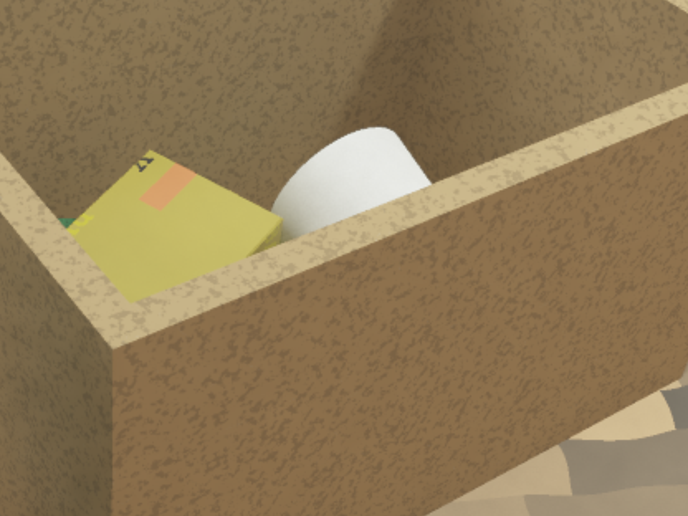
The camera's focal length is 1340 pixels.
Operator: Which one is closer to the lens, the spot at (x=257, y=372) or the spot at (x=179, y=262), in this image?
Robot: spot at (x=257, y=372)
Operator: depth check: the spot at (x=129, y=174) vs the spot at (x=392, y=78), which is farther
Robot: spot at (x=392, y=78)
Operator: How far is the spot at (x=215, y=334) from me, looking through this camera, in inches? Just the number.
Robot: 15.4
